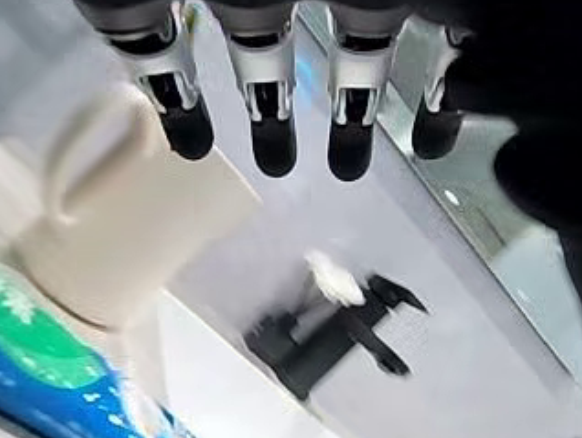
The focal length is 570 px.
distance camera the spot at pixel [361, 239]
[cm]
69.5 centimeters
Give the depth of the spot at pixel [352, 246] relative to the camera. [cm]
69.3 centimeters
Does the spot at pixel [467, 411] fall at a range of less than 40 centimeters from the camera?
No
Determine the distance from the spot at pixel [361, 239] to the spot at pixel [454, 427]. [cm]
32.9 centimeters
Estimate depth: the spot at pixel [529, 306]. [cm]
79.5 centimeters
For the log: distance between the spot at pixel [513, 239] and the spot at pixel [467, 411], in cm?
25.8 centimeters
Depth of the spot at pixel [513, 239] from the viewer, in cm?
76.5 centimeters
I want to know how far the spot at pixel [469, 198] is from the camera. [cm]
73.0 centimeters
